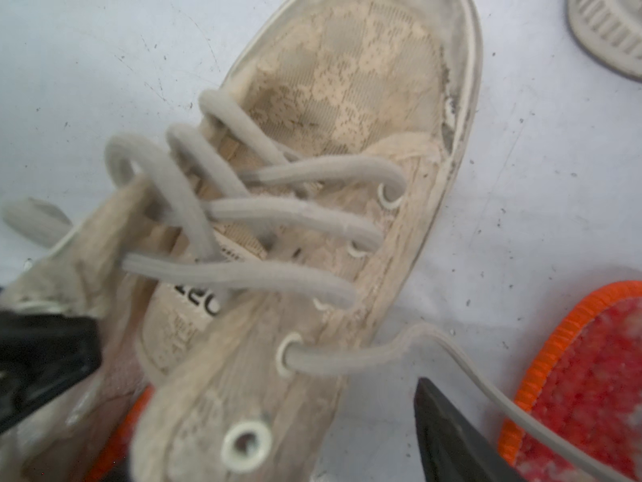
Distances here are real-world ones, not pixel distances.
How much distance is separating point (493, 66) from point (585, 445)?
0.15 metres

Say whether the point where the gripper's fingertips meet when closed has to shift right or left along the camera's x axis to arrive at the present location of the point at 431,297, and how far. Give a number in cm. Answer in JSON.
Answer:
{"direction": "right", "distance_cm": 5.1}

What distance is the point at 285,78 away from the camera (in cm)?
9.4

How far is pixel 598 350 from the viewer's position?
0.351ft

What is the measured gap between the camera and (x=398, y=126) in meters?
0.09

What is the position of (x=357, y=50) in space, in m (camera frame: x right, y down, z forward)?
(0.012, -0.060, 0.092)

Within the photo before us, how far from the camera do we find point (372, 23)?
91mm

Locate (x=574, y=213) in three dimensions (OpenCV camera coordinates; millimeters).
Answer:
(111, -11, 122)

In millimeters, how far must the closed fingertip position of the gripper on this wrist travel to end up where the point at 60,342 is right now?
74

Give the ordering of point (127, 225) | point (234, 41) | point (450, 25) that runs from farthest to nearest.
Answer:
1. point (234, 41)
2. point (450, 25)
3. point (127, 225)

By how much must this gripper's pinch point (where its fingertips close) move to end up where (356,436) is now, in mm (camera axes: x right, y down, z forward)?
(17, 26, 19)

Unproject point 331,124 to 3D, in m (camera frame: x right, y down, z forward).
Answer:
(0.004, -0.038, 0.096)

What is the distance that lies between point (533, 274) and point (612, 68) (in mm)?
100

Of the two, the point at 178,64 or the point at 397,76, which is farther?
the point at 178,64

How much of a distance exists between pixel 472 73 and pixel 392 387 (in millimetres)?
112

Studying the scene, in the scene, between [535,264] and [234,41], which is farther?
[234,41]

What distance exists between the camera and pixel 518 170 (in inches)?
4.97

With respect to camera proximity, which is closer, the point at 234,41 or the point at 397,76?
the point at 397,76

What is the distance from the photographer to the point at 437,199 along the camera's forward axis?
0.08 metres

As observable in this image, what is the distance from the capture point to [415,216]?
8.1 centimetres

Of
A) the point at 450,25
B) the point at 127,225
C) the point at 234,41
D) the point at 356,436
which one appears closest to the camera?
the point at 127,225

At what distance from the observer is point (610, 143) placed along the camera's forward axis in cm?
12.5

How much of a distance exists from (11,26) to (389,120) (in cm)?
25.6

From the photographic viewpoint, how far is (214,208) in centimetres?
6.3

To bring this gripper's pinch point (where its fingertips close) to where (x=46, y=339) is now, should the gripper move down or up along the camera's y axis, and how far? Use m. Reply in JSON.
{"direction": "up", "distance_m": 0.029}

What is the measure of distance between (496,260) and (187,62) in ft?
0.61

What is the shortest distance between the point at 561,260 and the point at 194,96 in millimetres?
195
